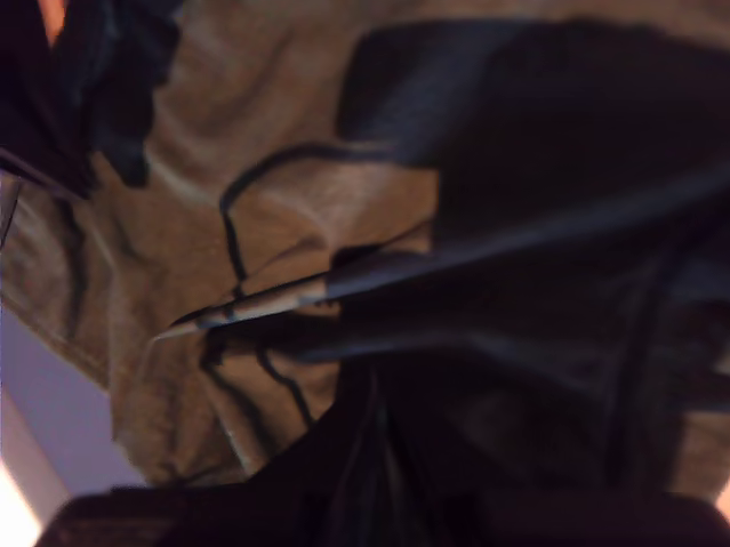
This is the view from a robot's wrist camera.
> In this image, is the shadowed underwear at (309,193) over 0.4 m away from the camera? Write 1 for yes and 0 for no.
0
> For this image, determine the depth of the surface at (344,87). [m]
I'd say 0.172 m.
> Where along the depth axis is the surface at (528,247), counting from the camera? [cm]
Estimated at 15.6 cm.
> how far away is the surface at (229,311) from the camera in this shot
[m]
I'd estimate 0.202 m.
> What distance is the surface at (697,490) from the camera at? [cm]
I'd say 14.8 cm.
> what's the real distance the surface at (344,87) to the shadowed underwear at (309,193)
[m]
Just about 0.037 m.
